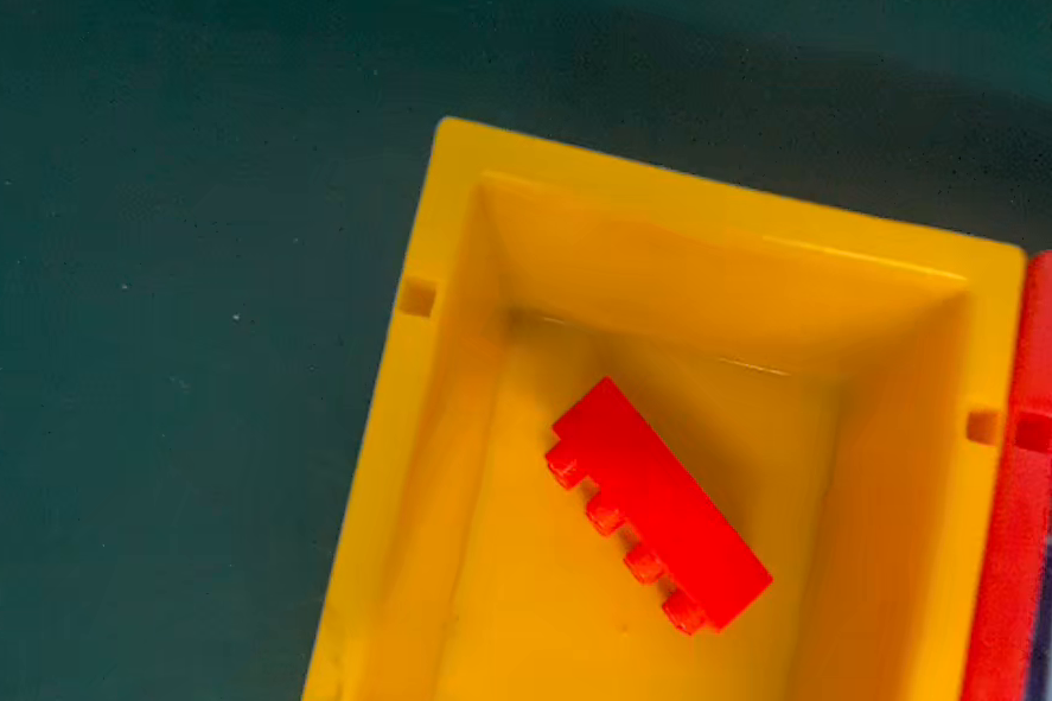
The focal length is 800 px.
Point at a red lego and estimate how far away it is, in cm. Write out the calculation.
Position in the image: (646, 496)
Edges: (569, 410), (735, 615)
Apparent size = √((735 − 569)² + (615 − 410)²) = 264 px
Actual size ≈ 6.6 cm
Distance from the camera = focal length × actual size ÷ apparent size = 800 × 6.6 ÷ 264 = 20.0 cm
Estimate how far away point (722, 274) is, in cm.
18.2
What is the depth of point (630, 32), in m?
0.242
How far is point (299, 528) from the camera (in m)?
0.230
